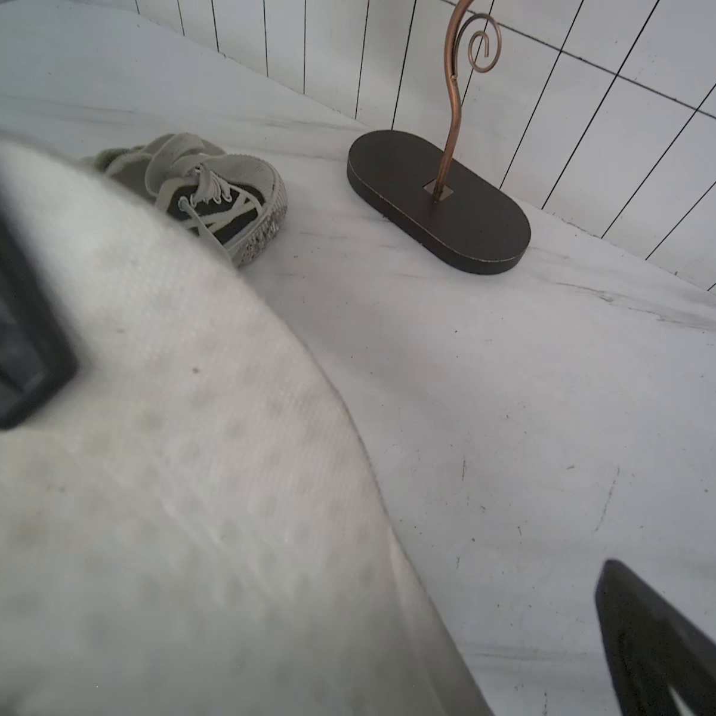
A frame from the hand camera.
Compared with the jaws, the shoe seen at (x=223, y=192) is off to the left.
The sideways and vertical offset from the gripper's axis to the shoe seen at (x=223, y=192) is 138 mm left and 54 mm up.
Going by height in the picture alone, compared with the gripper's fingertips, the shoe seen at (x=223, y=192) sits higher.
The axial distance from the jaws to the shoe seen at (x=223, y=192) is 278 mm.
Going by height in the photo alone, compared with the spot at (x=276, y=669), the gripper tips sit higher.
